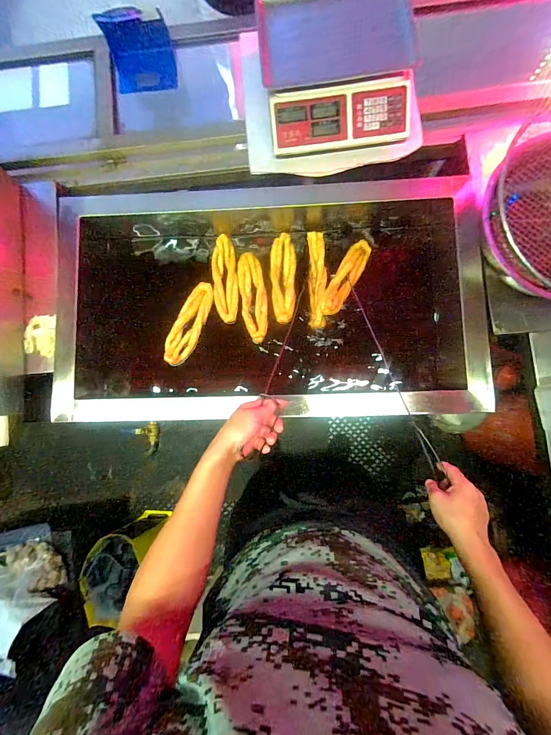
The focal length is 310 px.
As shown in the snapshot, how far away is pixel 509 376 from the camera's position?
28.24 inches

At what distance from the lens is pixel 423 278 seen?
2.404 ft

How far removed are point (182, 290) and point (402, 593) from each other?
86.0cm

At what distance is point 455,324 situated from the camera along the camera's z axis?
67.4cm

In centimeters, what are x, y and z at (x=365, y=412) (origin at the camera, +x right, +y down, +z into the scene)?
(20.5, 10.2, 70.2)

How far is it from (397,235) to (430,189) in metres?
0.12

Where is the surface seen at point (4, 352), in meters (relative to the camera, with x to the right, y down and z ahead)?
(-0.607, -0.035, 0.688)

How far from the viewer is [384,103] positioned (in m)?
0.66

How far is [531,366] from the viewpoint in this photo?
0.67 m

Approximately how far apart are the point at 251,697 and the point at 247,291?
0.72 metres

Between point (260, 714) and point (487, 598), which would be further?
point (487, 598)

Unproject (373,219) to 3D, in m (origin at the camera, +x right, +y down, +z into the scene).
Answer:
(0.249, -0.377, 0.783)

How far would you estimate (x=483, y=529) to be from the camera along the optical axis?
0.45 metres

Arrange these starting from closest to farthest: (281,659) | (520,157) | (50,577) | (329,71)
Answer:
(281,659), (520,157), (329,71), (50,577)

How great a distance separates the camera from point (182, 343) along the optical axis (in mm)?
781

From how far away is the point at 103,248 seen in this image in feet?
2.44

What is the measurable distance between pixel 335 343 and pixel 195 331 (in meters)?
0.36

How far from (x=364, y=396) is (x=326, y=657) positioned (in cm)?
54.7

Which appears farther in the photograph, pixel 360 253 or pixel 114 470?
pixel 114 470

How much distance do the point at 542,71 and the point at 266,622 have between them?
171.6 cm

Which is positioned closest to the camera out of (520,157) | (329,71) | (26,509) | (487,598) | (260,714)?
(260,714)

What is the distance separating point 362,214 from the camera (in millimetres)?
782

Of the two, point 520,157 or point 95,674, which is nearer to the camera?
point 95,674
